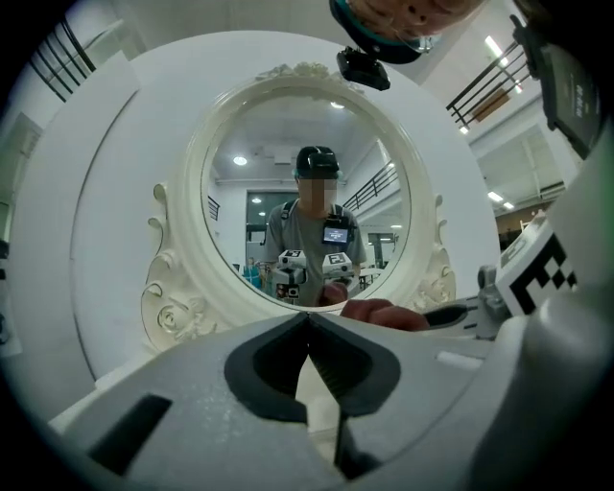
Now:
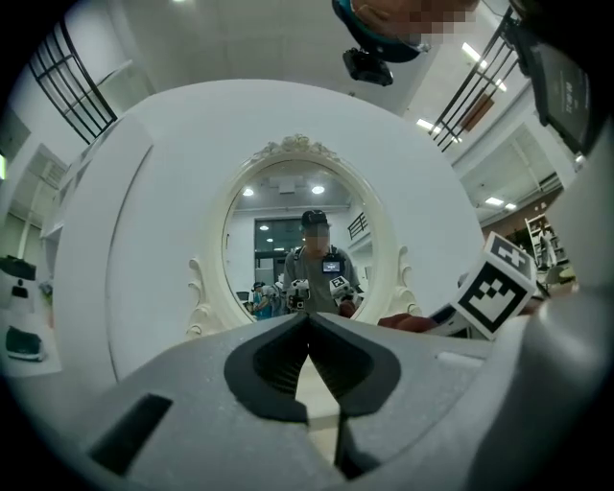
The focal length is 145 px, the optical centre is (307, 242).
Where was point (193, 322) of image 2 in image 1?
[151, 280]
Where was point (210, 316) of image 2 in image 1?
[173, 270]
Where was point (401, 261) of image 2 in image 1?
[437, 214]
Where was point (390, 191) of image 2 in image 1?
[418, 141]
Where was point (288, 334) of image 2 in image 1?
on the gripper
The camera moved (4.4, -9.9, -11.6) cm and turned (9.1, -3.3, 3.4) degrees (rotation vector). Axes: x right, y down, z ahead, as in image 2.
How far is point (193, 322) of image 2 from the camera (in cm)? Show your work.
Same point in image 1: (151, 280)
Lens distortion: too large to triangulate
Depth by eye ≈ 28.6 cm
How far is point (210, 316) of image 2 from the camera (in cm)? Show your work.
Same point in image 1: (173, 270)
Lens distortion: too large to triangulate
Depth by eye ≈ 29.2 cm
